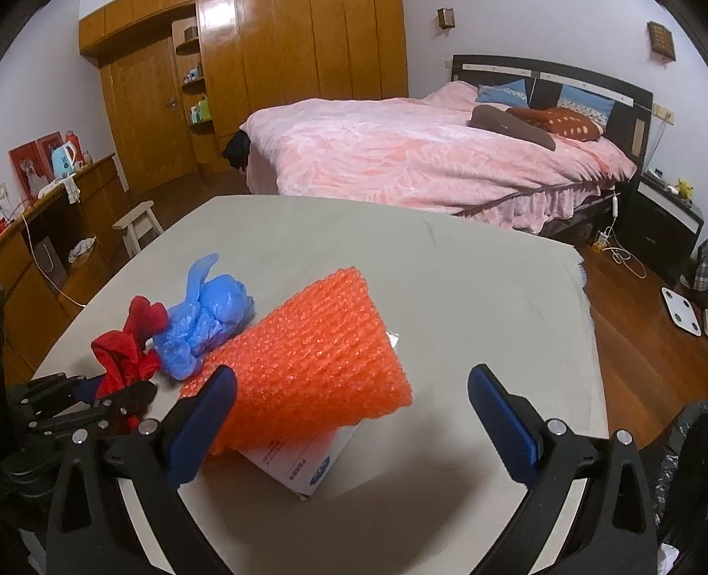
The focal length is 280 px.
Of the surface at (261, 405) and the surface at (452, 307), which one is farther from the camera? Answer in a sentence.
=> That would be the surface at (452, 307).
Which of these is closer to the viewer: the surface at (163, 140) or the surface at (481, 413)? Tell me briefly.
=> The surface at (481, 413), it seems.
Figure out whether the surface at (221, 282) or the surface at (137, 134) is nearer the camera. Tell me briefly.
=> The surface at (221, 282).
Estimate how far from the lens the surface at (371, 411) is. Roughly is fine. Tell me briefly.
=> Estimated at 4 inches.
How far are the surface at (261, 405) and the surface at (137, 134) from each other? Roughly is fine. Tell me briefly.
=> Roughly 147 inches in a straight line.
